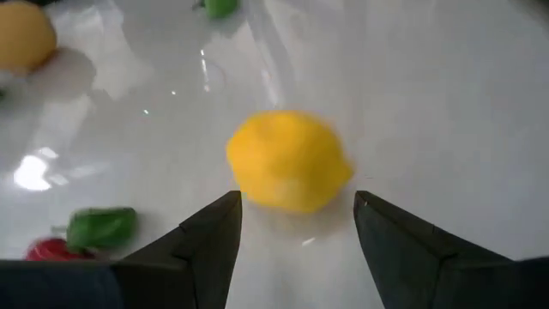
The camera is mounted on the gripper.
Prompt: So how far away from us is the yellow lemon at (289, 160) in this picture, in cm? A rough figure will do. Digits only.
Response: 13

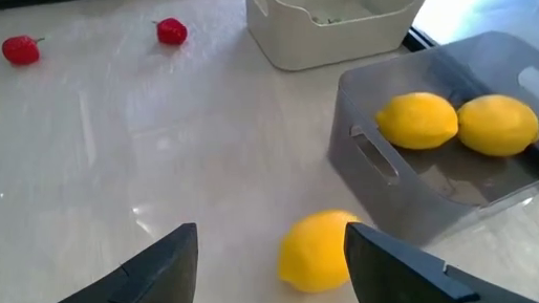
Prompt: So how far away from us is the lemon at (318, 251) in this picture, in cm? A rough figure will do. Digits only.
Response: 22

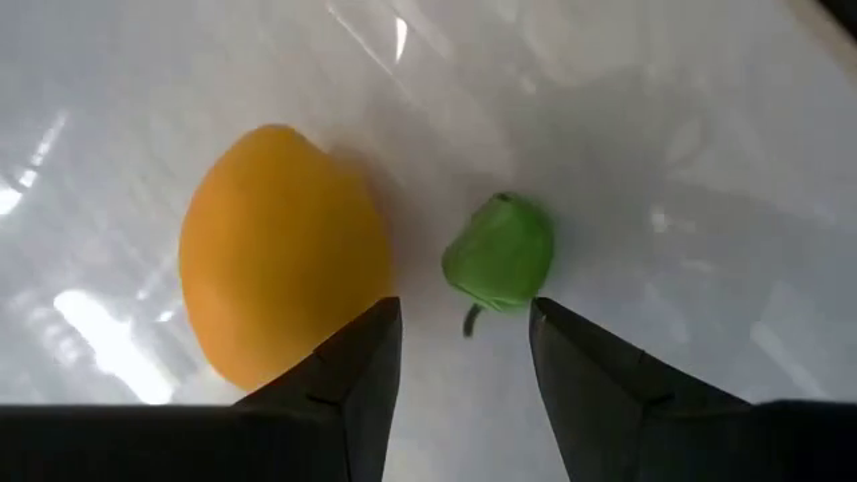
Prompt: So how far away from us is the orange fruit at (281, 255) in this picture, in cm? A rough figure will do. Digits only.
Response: 11

